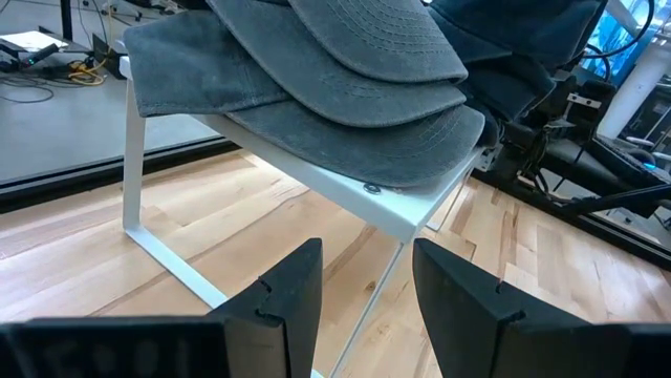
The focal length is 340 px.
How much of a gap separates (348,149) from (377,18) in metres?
0.076

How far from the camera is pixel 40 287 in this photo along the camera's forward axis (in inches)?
9.23

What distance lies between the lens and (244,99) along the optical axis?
18.7 centimetres

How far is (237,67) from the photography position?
0.189 metres

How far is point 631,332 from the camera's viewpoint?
0.118 feet

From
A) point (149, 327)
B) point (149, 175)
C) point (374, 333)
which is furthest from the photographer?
point (149, 175)

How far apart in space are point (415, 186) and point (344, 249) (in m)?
0.189

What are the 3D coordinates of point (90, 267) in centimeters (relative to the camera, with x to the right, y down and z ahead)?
(-19.0, 5.7, 25.8)

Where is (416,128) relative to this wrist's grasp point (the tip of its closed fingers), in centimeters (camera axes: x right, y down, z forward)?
(3.5, -5.6, 8.7)

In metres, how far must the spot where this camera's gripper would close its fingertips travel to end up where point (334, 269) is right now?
0.231

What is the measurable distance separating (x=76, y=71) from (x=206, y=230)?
9.306 ft

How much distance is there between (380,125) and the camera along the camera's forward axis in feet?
0.600

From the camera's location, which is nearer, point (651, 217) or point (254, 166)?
point (254, 166)

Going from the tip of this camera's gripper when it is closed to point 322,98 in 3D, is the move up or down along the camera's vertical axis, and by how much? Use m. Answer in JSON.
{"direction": "up", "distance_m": 0.070}

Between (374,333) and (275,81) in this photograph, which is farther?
(374,333)

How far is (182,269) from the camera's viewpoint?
0.280m

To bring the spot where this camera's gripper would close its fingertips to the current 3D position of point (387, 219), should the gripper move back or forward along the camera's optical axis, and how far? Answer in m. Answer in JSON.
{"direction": "forward", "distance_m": 0.058}

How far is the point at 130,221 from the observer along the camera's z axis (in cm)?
30.1

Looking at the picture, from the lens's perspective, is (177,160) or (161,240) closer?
(161,240)

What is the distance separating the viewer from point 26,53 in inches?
85.19

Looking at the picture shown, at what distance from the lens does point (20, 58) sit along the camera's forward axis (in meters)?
2.143

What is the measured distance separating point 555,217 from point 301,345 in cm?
71.6

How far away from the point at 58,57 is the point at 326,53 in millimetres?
2998

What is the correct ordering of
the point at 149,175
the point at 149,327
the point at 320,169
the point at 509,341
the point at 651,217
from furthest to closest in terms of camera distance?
the point at 651,217
the point at 149,175
the point at 320,169
the point at 509,341
the point at 149,327

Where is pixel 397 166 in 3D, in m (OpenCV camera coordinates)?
(0.033, -0.014, 0.187)

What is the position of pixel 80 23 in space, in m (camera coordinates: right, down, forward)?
(-1.938, -1.268, 2.521)

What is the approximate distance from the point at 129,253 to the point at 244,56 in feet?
0.635
